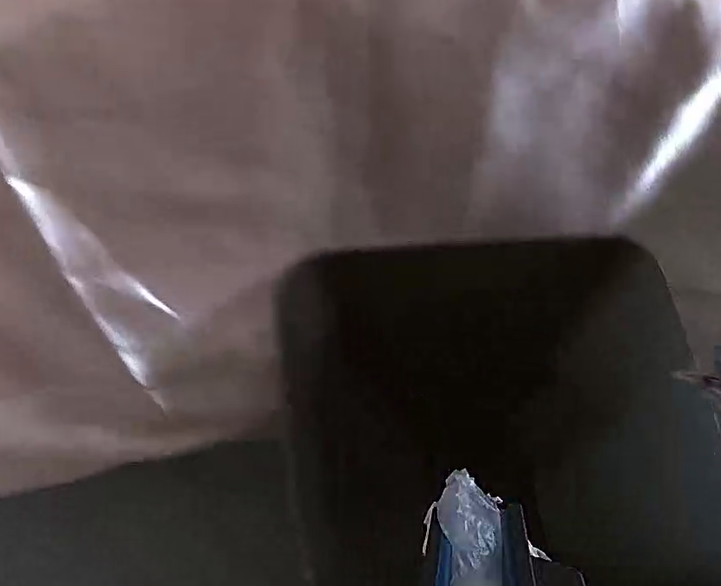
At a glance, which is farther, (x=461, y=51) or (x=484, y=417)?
(x=484, y=417)

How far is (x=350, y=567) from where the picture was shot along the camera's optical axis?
175 millimetres

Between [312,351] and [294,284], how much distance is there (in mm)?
34

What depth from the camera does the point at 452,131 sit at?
17.6 cm

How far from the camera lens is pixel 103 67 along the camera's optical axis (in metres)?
0.13

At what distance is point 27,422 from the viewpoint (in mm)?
247

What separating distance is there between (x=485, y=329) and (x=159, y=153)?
15.0cm

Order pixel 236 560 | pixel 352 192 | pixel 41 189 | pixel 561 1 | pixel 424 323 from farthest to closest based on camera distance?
pixel 236 560
pixel 424 323
pixel 352 192
pixel 41 189
pixel 561 1

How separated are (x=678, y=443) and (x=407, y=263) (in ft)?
0.48

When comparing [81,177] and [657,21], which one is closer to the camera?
[657,21]

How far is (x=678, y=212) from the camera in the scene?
0.22m

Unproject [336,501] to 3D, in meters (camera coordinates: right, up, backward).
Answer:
(-0.011, -0.076, -0.189)

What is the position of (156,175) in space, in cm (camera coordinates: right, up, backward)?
(-7.0, 4.1, -17.1)

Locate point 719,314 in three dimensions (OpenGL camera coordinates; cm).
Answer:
(22.1, -0.6, -28.0)

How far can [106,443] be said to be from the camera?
0.916ft

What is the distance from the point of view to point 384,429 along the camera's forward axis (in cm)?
20.4

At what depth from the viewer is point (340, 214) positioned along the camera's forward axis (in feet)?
0.70

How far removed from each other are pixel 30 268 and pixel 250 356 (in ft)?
0.40

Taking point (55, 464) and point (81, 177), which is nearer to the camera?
point (81, 177)

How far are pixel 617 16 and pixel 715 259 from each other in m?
0.17

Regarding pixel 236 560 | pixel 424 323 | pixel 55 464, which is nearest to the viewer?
pixel 424 323

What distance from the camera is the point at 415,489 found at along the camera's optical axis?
0.19 metres
